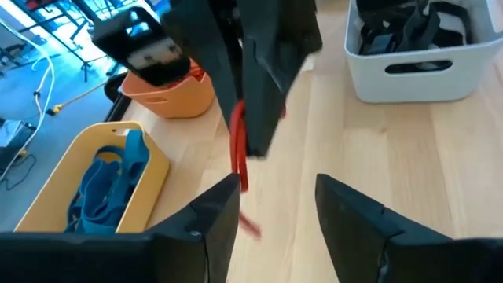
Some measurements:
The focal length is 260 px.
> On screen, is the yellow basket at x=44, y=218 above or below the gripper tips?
The yellow basket at x=44, y=218 appears below the gripper tips in the picture.
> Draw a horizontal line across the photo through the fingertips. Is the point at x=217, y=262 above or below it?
In the photo, the point at x=217, y=262 is below the fingertips.
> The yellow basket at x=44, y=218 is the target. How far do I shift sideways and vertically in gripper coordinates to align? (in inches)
Go 11.5 in to the left and 6.1 in down.
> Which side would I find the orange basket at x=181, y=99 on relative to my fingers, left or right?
Left!
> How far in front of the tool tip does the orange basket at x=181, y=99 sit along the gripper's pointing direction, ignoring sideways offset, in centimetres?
About 28.8 cm.
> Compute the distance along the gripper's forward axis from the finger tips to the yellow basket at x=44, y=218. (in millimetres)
Estimated 186 mm.
